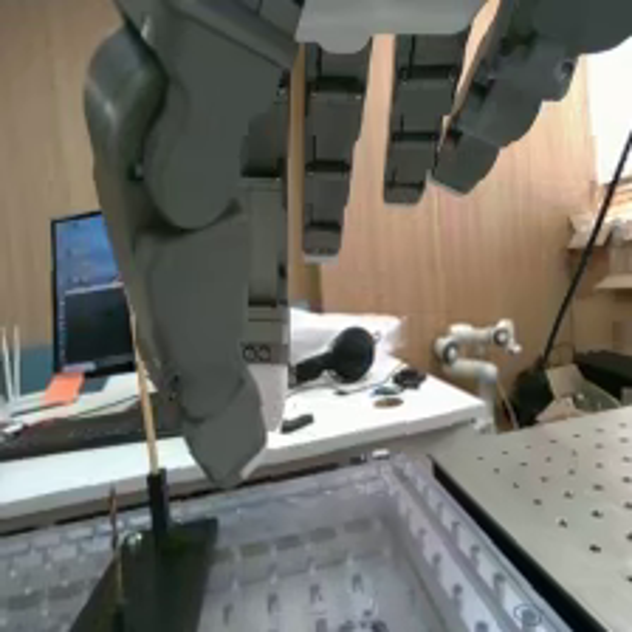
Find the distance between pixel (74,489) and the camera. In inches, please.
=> Pixel (74,489) has a depth from the camera of 23.1 in.
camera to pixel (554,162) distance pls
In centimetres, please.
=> Pixel (554,162) sits 298.4 cm from the camera.
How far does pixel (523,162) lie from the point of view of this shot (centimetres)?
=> From where the picture was taken, pixel (523,162) is about 293.9 cm away.
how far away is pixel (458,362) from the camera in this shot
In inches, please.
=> Along the camera's viewing axis, pixel (458,362) is 102.6 in out.
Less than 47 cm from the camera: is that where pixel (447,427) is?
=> No
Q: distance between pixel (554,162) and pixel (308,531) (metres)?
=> Measured point to point, pixel (554,162) and pixel (308,531) are 3.422 m apart.
